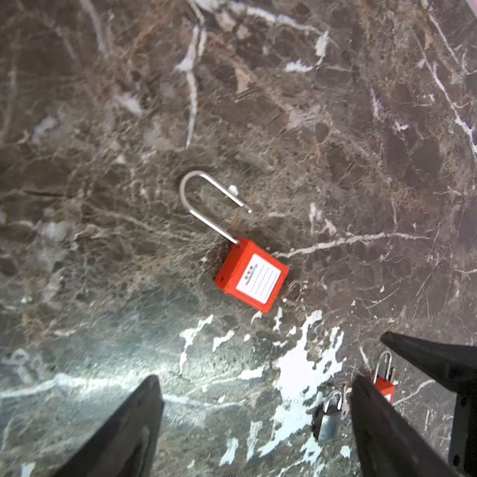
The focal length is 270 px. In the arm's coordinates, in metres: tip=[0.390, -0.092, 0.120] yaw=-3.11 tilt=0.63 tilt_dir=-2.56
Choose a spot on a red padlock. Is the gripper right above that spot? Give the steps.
Red padlock: pixel (252, 275)
Where the gripper would land: (166, 294)
Gap right in the picture ≈ 0.057 m
Gap up in the picture ≈ 0.009 m
Picture right, in the arm's axes = (cos(yaw), sin(yaw)) = (cos(-3.11), sin(-3.11)) = (-1.000, -0.032)
Picture up, in the arm's axes = (-sin(yaw), cos(yaw)) = (0.032, -1.000)
Move = gap right × picture right + gap up × picture up = 0.057 × (-1.000, -0.032) + 0.009 × (0.032, -1.000) = (-0.057, -0.011) m
New position = tip + move = (0.390, -0.092) + (-0.057, -0.011) = (0.333, -0.103) m
Length of the move = √((-0.057)² + (-0.011)²) = 0.058 m
Lined up (within 0.02 m)? 0.058 ≥ 0.02, so no
